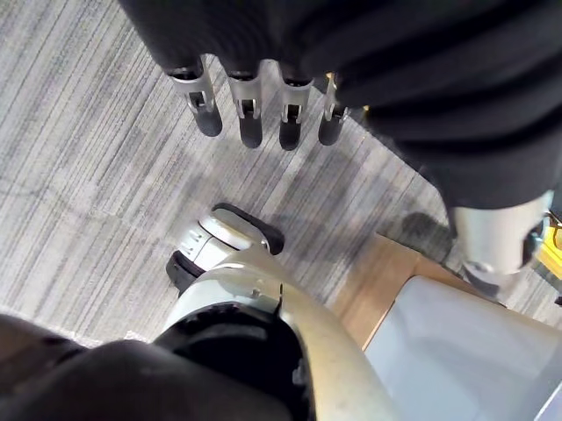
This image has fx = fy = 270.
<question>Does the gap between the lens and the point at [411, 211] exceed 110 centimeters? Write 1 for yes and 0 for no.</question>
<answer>0</answer>
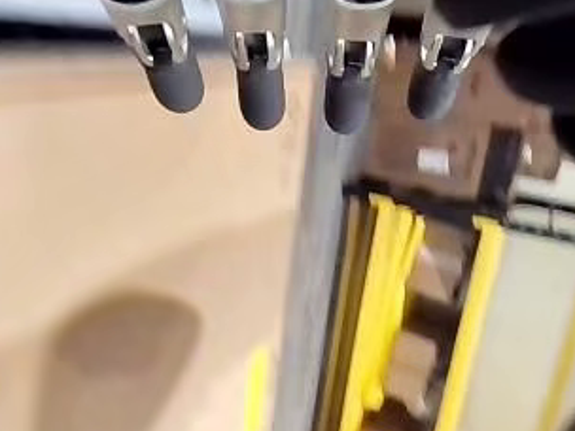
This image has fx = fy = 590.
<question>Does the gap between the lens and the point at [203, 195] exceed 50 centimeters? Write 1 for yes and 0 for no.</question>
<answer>0</answer>
